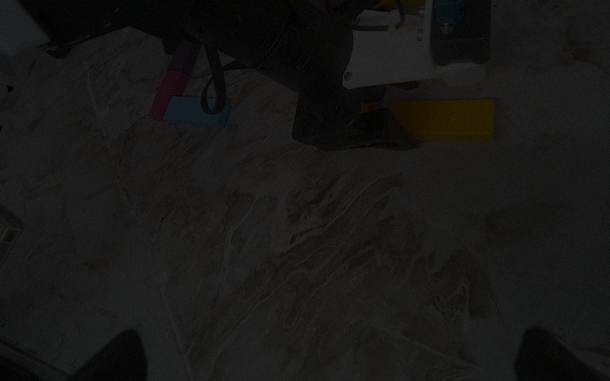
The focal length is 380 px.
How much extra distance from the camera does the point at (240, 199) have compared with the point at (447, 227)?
10.1 centimeters
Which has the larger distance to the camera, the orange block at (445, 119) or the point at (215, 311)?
The point at (215, 311)
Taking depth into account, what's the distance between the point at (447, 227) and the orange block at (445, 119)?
8.1 centimeters
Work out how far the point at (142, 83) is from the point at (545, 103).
48.8 centimeters
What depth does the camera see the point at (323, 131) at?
26.5 centimeters
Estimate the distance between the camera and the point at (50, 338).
46.9 centimeters
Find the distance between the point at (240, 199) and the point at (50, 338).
26.4 centimeters
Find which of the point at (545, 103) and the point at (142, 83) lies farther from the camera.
The point at (142, 83)
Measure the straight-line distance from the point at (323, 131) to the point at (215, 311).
20.1 centimeters
